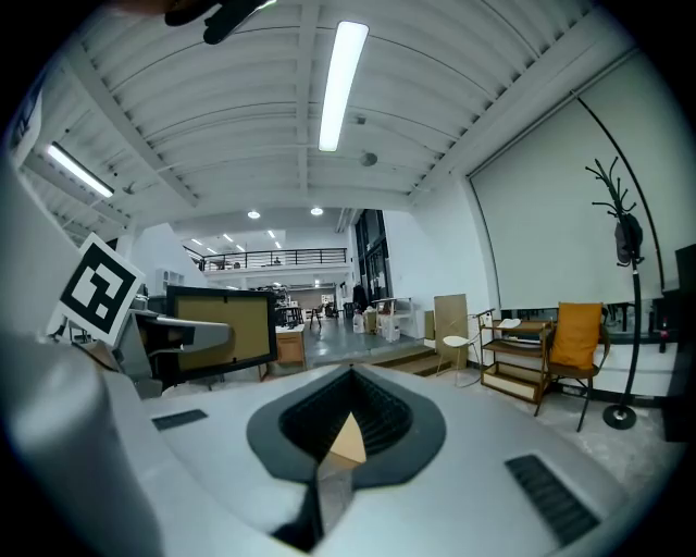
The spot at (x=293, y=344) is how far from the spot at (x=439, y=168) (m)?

1.826m

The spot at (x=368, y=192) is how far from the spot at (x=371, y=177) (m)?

0.175m

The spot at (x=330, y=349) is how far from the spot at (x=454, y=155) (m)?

2.005m

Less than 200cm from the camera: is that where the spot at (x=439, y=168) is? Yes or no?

yes

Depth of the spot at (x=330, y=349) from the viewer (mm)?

1524mm

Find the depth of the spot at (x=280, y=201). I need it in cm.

132.6cm

